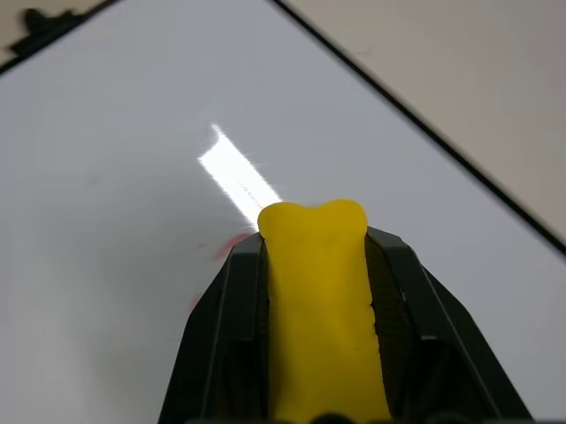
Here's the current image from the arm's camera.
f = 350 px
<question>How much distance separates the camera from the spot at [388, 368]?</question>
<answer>2.9 inches</answer>
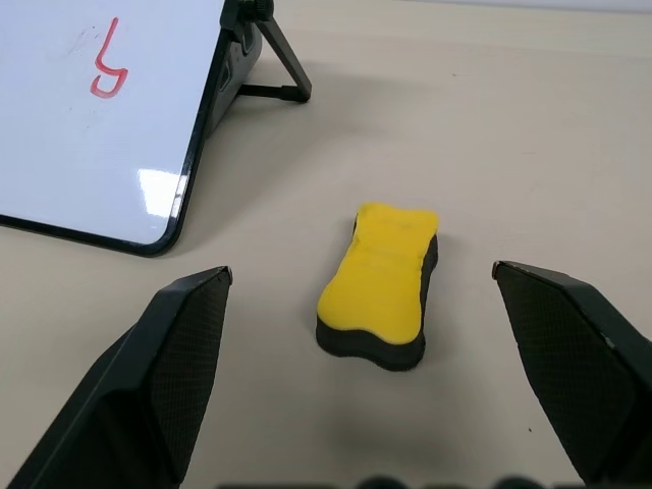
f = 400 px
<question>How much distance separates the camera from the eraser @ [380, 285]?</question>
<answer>5.8 inches</answer>
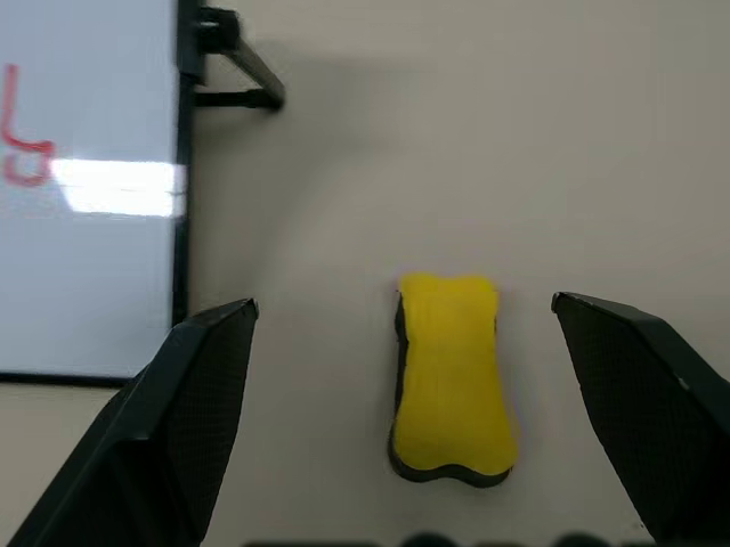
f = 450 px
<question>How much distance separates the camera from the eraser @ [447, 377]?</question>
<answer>5.8 inches</answer>
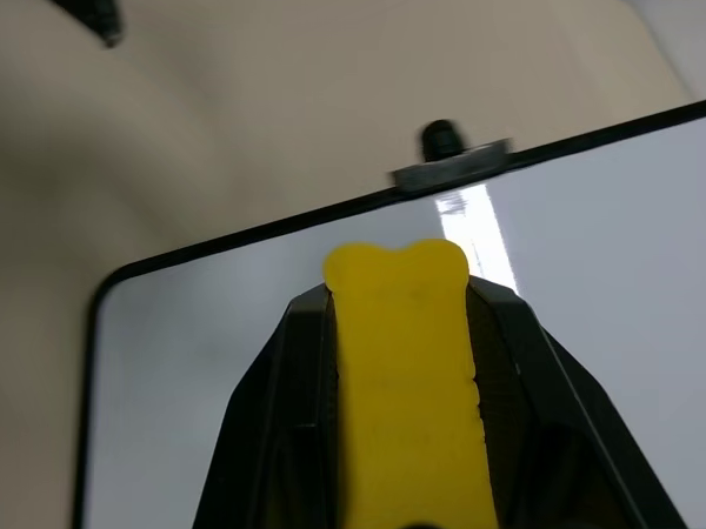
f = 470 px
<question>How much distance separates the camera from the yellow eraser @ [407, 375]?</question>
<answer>3.3 inches</answer>
